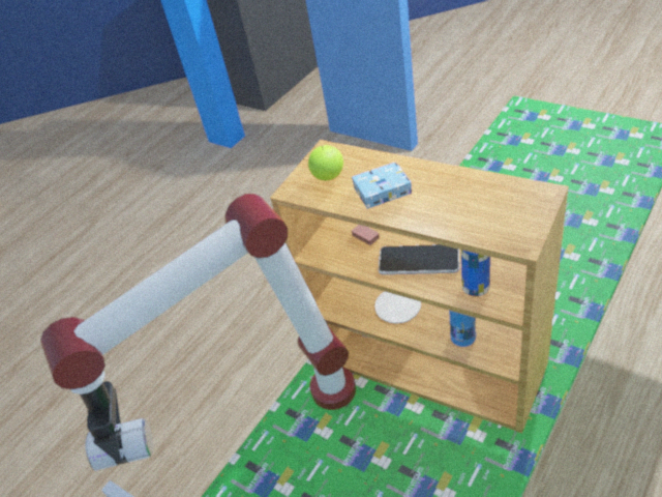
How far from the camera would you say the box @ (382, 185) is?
1.20 meters, roughly.
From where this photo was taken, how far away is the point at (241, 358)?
Close to 2.59 meters.
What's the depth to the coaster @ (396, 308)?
Roughly 1.46 meters from the viewpoint.
